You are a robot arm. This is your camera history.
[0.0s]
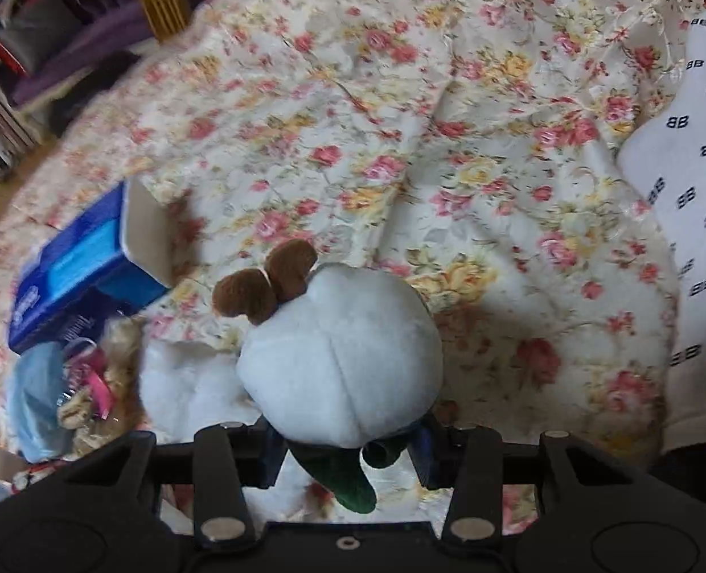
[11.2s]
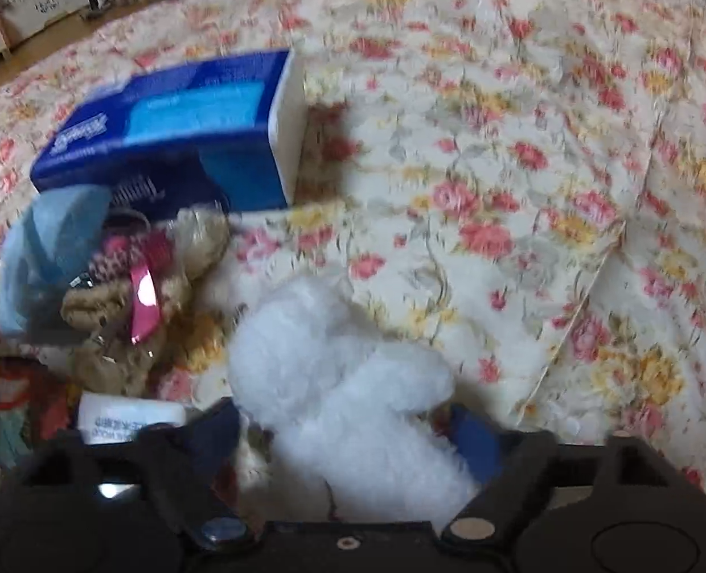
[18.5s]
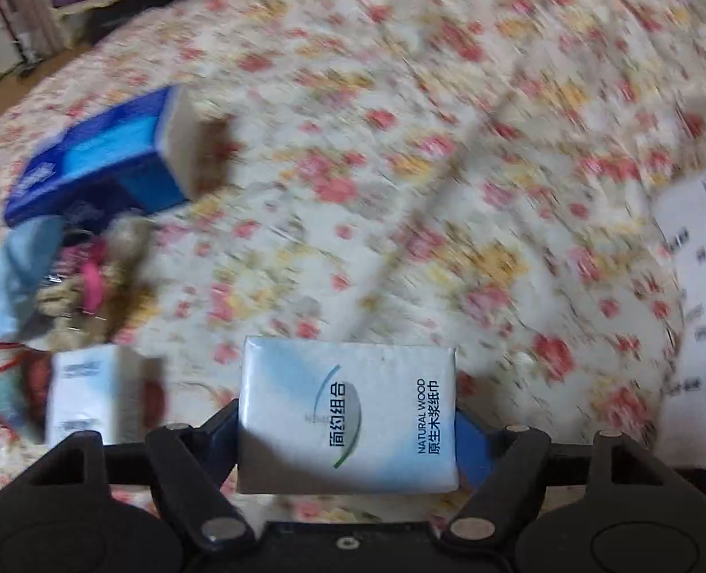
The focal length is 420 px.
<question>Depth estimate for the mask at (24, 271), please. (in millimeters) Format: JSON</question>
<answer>{"answer_mm": 200}</answer>
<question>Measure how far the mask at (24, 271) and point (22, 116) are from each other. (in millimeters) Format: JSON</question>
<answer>{"answer_mm": 412}</answer>
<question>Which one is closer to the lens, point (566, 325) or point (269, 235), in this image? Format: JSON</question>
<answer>{"answer": "point (566, 325)"}</answer>
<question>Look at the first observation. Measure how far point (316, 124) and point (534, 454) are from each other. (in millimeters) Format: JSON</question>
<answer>{"answer_mm": 305}</answer>
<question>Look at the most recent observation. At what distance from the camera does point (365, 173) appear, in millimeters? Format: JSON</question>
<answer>{"answer_mm": 262}</answer>
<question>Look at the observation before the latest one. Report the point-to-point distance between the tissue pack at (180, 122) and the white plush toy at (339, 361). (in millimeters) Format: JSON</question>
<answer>{"answer_mm": 142}</answer>
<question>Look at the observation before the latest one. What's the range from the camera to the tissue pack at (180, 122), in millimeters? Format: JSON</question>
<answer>{"answer_mm": 181}</answer>
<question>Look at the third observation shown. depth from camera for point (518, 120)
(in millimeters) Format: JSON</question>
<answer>{"answer_mm": 300}</answer>
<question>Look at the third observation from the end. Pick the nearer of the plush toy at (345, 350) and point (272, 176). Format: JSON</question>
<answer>{"answer": "plush toy at (345, 350)"}</answer>
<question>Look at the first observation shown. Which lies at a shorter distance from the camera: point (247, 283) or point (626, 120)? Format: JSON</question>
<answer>{"answer": "point (247, 283)"}</answer>
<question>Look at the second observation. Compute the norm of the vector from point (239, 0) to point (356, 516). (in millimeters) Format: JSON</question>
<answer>{"answer_mm": 513}</answer>
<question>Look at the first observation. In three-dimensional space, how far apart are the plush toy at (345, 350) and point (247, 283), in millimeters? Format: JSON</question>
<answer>{"answer_mm": 28}</answer>
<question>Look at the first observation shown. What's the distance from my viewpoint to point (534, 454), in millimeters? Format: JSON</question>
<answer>{"answer_mm": 84}</answer>
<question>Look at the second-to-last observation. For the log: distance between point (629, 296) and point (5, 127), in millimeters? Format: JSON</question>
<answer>{"answer_mm": 512}</answer>
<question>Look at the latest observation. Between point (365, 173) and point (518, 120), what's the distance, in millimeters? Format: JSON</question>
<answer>{"answer_mm": 141}</answer>
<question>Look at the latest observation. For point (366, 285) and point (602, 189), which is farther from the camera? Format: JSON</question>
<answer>{"answer": "point (602, 189)"}</answer>
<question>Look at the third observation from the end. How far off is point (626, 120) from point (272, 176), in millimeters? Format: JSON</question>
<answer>{"answer_mm": 272}</answer>
